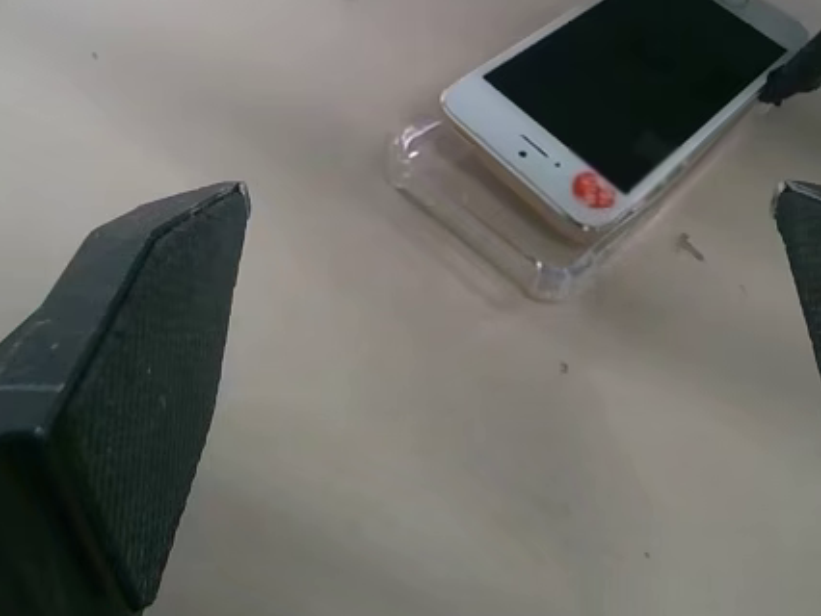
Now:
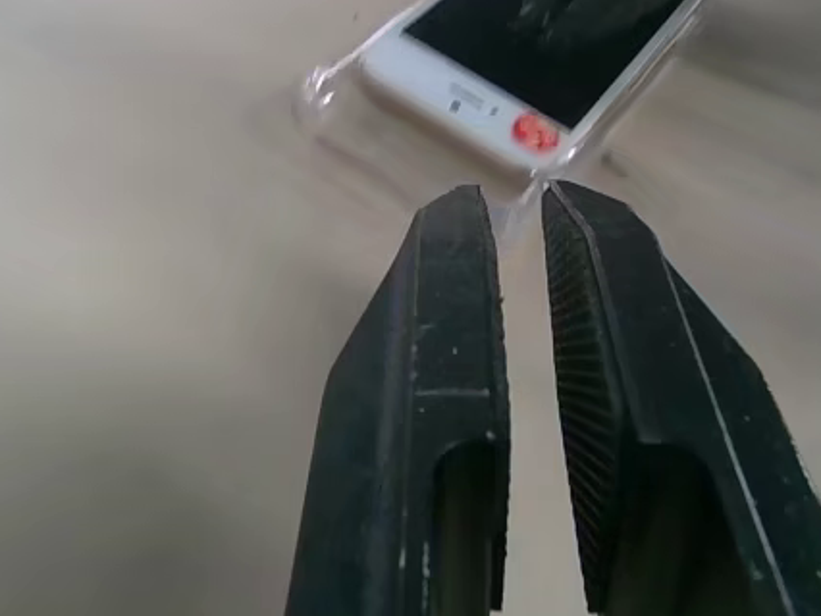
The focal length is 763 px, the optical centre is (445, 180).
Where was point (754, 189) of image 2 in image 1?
hidden
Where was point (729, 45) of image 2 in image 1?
[801, 125]
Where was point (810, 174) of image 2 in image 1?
out of view
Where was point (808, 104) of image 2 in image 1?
out of view
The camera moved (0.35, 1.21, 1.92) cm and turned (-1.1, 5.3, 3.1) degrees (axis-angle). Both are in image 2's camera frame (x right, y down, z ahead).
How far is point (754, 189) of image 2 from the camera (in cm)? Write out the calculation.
Same point in image 1: hidden, so can't triangulate
Estimated depth ≈ 17.4 cm
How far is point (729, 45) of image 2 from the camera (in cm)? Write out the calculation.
Same point in image 1: (801, 125)
Lens distortion: small
Without the rotation = (801, 125) rotated by (1.1, -5.3, -3.1) degrees = (715, 96)
Parallax in y = 96 - 45 = 51 px
Pixels from centre = 96 - 180 = -84 px
Depth = (focal length · move down - pixels from centre · move ahead) / parallax = (763 · 1.21 - (-84) · 1.92) / 51 = (923.23 - (-161.28)) / 51 = 1084.51 / 51 = 21.3 cm
